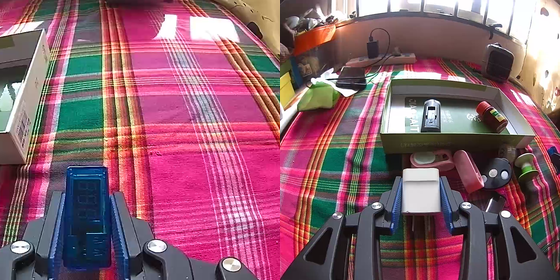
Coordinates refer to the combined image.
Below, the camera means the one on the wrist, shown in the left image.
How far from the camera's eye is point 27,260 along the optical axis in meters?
0.067

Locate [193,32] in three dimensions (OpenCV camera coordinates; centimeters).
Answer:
(7.6, -14.1, 30.4)

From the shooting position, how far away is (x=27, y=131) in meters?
0.170

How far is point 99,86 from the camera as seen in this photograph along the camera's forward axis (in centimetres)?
22.0

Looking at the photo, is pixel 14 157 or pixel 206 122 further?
pixel 206 122

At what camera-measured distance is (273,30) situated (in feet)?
1.359

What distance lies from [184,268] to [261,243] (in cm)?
9.2

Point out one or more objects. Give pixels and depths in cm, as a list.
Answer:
- blue tester (87, 217): 10.9 cm

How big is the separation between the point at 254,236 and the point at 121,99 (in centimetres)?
15.0

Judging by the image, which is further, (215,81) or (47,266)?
(215,81)

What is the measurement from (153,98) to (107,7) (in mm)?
239

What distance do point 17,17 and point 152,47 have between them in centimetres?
26.3

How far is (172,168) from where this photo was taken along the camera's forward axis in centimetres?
16.6

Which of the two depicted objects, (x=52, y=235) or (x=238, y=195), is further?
(x=238, y=195)

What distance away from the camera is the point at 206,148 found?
0.178 meters

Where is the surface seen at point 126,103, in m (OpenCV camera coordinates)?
(-0.011, -0.031, 0.206)

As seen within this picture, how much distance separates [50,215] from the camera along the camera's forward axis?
0.091 meters

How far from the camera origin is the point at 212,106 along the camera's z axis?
208 millimetres
